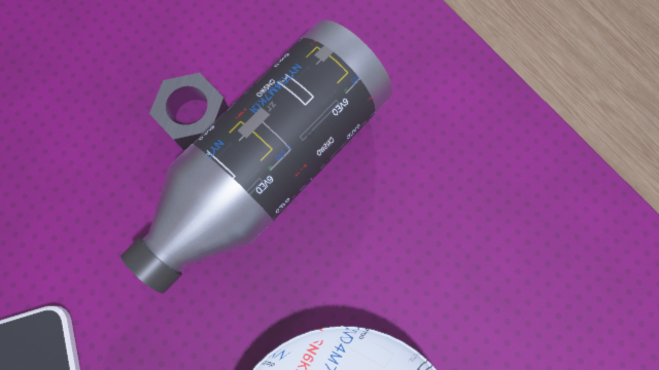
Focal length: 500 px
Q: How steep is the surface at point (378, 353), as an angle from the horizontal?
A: 40°
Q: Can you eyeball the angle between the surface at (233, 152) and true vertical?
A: 87°
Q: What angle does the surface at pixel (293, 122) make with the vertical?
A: 71°
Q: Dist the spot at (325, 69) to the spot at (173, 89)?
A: 100 mm
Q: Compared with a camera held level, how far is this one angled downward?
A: 76°
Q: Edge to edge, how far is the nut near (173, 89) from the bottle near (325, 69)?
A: 6 mm
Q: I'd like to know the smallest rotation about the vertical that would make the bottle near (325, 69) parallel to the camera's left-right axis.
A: 48°
